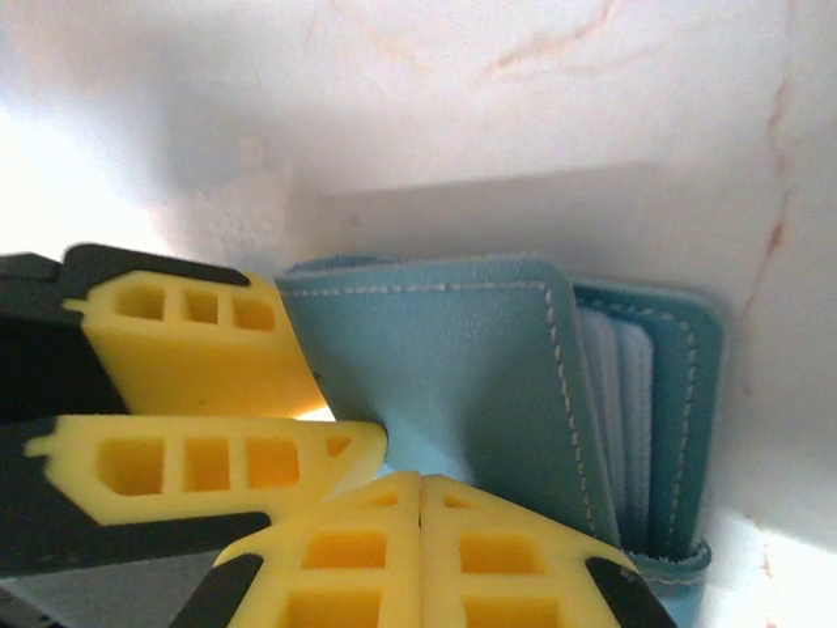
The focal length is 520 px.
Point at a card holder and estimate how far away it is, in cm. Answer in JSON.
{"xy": [461, 353], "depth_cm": 8.0}
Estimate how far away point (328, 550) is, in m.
0.071
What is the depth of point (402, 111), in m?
0.090
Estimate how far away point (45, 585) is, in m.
0.070
